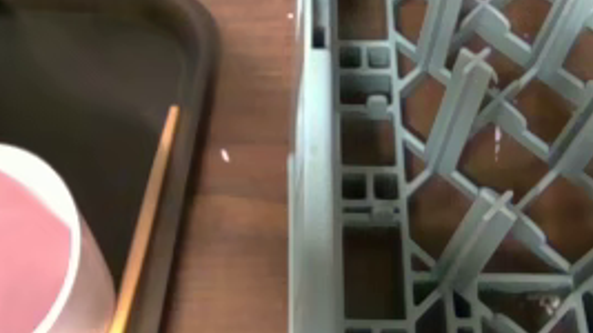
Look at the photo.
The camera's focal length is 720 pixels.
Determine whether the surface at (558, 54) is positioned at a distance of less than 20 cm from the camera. No
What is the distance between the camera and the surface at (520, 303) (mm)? In this image, the depth of the surface at (520, 303) is roughly 293 mm.
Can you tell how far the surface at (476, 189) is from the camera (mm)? The surface at (476, 189) sits 314 mm from the camera.
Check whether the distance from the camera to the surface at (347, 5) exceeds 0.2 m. Yes
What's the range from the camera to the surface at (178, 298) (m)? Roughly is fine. Along the camera's viewing axis, the surface at (178, 298) is 0.31 m out.
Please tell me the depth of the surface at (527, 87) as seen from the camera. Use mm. The surface at (527, 87) sits 345 mm from the camera.
